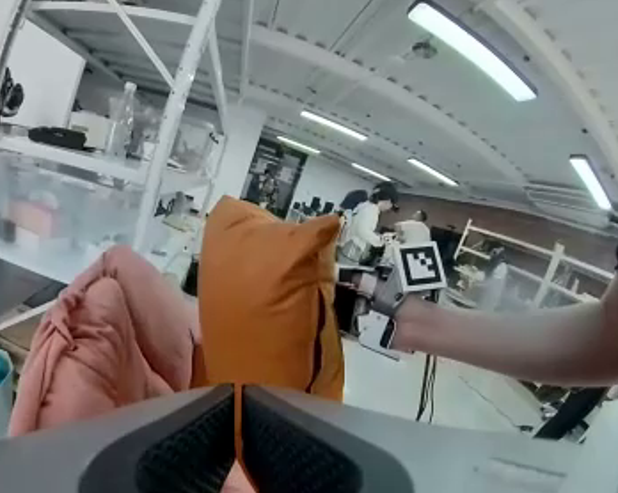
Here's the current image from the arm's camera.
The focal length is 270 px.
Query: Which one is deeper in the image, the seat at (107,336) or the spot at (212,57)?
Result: Of the spot at (212,57) and the seat at (107,336), the more remote from the camera is the spot at (212,57).
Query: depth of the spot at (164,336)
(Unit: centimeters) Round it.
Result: The spot at (164,336) sits 52 centimeters from the camera.
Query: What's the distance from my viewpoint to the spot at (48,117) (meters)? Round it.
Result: The z-distance from the camera to the spot at (48,117) is 2.20 meters.
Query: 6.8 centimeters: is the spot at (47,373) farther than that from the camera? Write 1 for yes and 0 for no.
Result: 1
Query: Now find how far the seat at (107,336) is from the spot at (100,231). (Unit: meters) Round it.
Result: The seat at (107,336) lies at a distance from the spot at (100,231) of about 0.54 meters.
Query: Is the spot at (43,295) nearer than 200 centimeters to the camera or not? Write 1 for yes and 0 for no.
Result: 1
